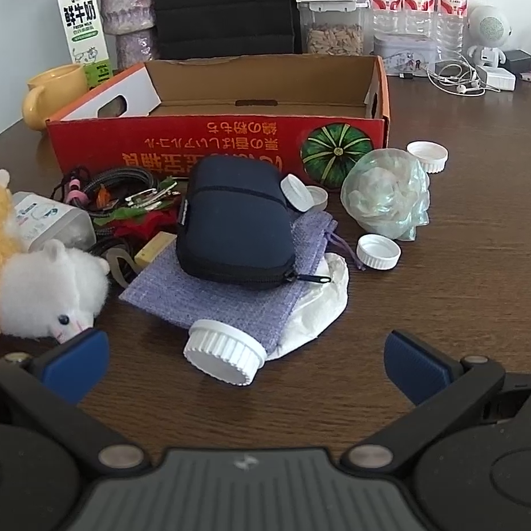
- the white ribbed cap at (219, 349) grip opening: 3.7 cm
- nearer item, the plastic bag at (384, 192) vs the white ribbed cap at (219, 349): the white ribbed cap
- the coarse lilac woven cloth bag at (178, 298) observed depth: 25.0 cm
